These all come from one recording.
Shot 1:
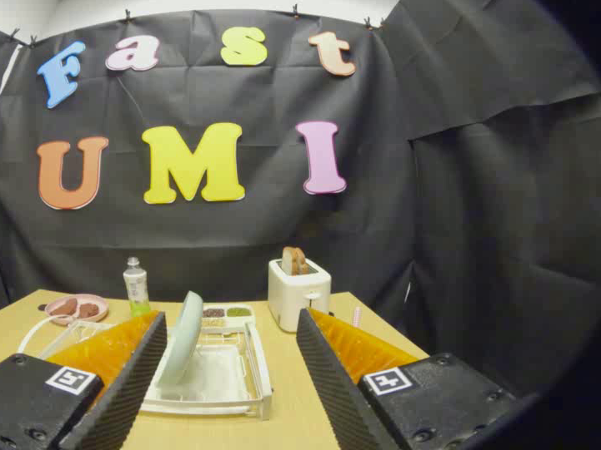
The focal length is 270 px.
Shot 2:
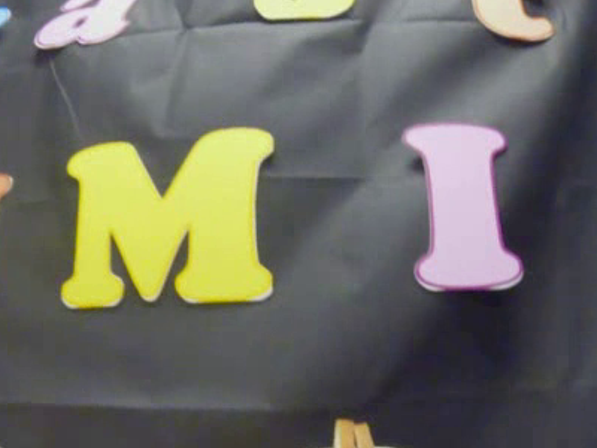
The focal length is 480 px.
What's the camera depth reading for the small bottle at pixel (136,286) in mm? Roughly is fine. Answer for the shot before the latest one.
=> Roughly 575 mm.
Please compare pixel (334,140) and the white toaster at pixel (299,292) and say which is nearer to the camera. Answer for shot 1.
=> The white toaster at pixel (299,292) sits closer.
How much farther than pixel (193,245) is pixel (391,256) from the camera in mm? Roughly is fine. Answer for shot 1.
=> My estimate is 231 mm.
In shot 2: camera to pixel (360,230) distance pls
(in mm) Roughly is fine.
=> About 718 mm.
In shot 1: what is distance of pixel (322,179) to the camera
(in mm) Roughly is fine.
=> Maybe 985 mm.
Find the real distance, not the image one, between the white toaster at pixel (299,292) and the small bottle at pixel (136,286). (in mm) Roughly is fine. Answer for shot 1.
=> Around 409 mm, point to point.
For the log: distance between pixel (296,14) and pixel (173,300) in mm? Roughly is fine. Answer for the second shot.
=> They're about 638 mm apart.
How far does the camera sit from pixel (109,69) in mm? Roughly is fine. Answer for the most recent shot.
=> 825 mm from the camera.
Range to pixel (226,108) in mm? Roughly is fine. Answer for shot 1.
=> The camera is 859 mm from pixel (226,108).
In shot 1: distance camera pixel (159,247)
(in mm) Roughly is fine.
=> Estimated at 821 mm.
